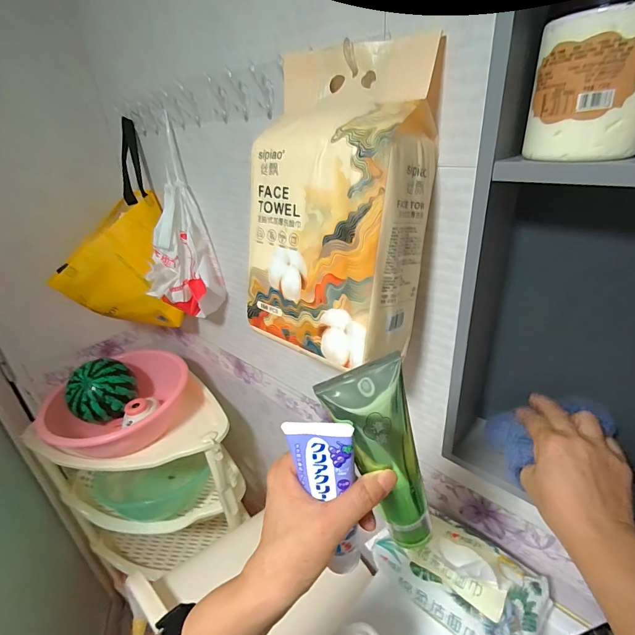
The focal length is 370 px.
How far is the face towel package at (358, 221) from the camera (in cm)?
43.5
